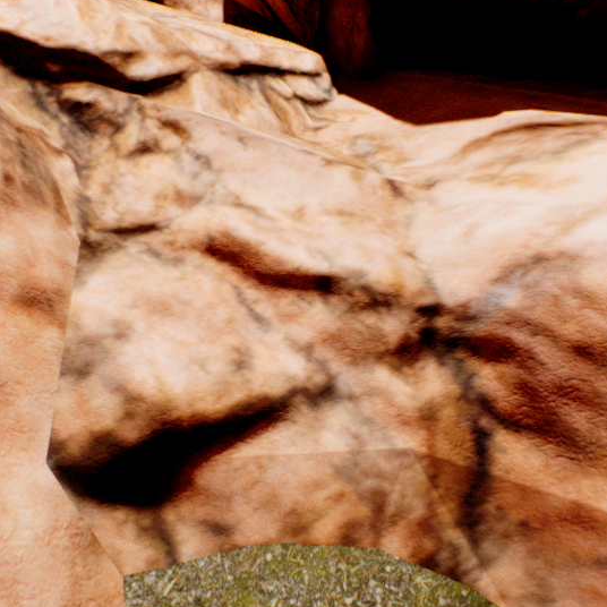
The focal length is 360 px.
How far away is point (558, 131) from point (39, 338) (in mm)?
5567

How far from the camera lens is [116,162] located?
511 centimetres

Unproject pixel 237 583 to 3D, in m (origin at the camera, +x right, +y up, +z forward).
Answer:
(-0.51, -2.14, 2.70)

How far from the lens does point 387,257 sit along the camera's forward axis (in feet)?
12.9

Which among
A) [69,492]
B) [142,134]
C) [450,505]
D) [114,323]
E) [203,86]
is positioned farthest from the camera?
[203,86]

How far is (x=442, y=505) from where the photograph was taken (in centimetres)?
294

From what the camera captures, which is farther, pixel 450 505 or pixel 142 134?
pixel 142 134

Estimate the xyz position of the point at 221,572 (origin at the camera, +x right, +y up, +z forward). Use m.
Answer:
(-0.64, -2.08, 2.74)

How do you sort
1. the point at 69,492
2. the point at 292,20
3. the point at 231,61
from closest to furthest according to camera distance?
the point at 69,492
the point at 231,61
the point at 292,20

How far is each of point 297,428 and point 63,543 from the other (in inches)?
72.7

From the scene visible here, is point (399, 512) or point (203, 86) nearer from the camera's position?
point (399, 512)

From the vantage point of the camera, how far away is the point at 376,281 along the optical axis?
12.5 ft

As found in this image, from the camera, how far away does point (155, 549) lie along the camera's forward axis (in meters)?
2.75

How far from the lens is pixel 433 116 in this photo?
549 centimetres

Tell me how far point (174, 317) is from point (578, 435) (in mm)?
3562

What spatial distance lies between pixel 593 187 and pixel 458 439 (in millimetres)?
2567

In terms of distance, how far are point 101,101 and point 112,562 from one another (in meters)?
6.14

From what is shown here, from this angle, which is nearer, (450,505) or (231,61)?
(450,505)

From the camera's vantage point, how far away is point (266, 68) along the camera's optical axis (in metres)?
7.06

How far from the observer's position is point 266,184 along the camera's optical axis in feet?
15.3

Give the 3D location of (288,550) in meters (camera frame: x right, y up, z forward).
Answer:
(-0.13, -1.97, 2.85)

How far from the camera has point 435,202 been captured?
426cm

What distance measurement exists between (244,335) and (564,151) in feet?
12.2
